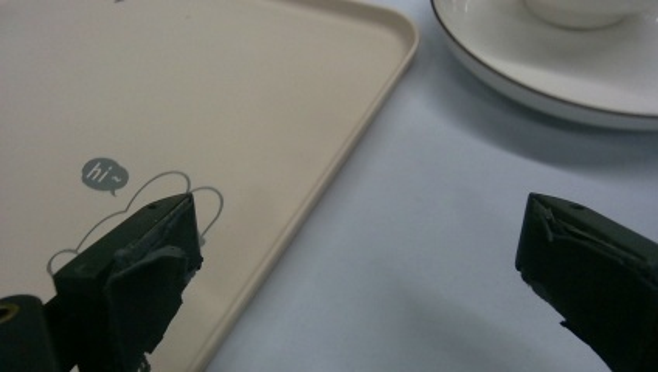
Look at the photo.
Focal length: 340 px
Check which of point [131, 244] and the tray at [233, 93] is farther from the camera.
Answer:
The tray at [233, 93].
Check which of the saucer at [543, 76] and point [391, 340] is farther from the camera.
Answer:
The saucer at [543, 76].
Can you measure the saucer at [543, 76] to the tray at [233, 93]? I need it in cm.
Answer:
18.0 cm.
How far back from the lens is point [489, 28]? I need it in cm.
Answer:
20.9 cm.
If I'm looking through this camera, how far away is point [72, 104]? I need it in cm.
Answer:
21.9 cm.
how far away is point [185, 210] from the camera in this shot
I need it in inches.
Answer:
3.2 in.
